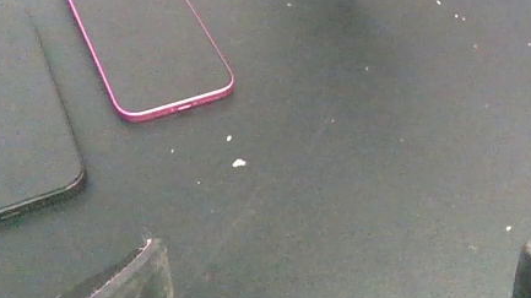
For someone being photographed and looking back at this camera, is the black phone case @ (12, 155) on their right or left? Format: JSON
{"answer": "right"}
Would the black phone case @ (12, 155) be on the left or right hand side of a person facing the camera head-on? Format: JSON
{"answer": "right"}
